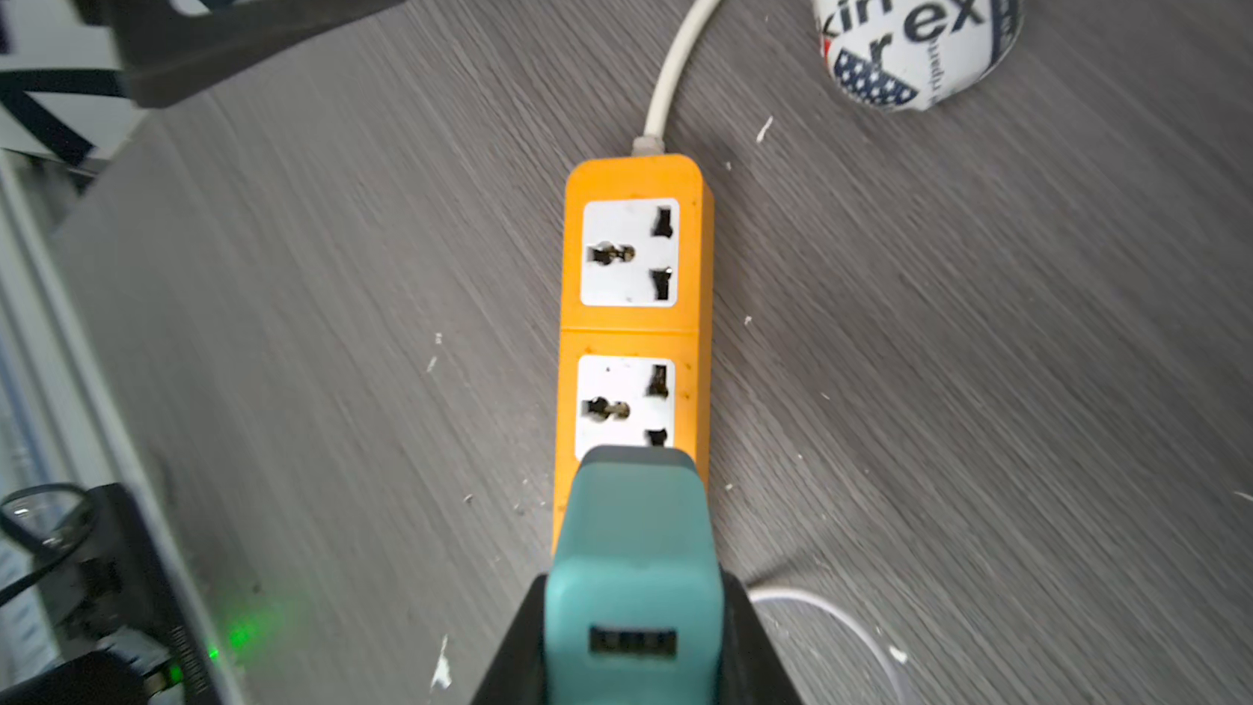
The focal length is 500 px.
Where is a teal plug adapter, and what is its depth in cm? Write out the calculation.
Position in the image: (626, 544)
Edges: (544, 601), (725, 604)
Apparent size = √((725 − 544)² + (604 − 601)²) = 181 px
Real size ≈ 2.6 cm
Distance = focal length × real size ÷ apparent size = 500 × 2.6 ÷ 181 = 7.2 cm
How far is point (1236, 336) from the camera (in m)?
0.149
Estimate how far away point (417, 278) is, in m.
0.232
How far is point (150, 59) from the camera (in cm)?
12.3
